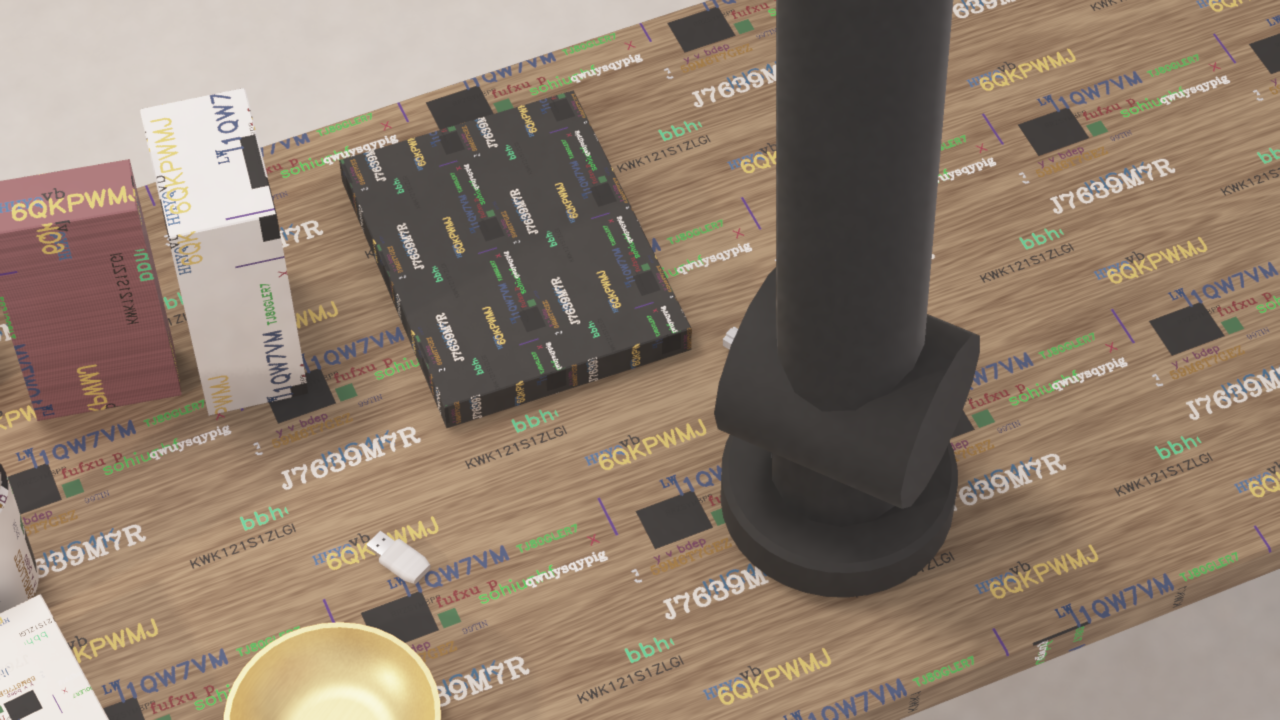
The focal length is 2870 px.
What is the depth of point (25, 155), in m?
2.782
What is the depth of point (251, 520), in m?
1.673
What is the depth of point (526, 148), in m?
1.804
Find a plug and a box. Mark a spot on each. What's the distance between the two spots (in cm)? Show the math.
Plug: pixel (399, 558), depth ≈ 164.9 cm
Box: pixel (83, 291), depth ≈ 162.4 cm
Offset in the image plane ≈ 23.4 cm
Depth offset = 164.9 − 162.4 = 2.5 cm
Total distance = √(offset in the image plane² + depth offset²) = √(23.4² + 2.5²) = 23.5 cm
